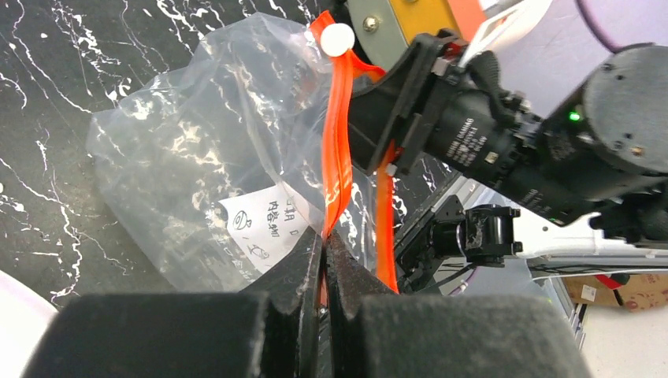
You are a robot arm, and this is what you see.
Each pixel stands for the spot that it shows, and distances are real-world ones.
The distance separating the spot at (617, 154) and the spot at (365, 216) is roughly 37.3 centimetres.
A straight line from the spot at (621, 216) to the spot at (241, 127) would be 36.2 centimetres long.
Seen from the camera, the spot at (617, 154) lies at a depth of 13.9 centimetres.
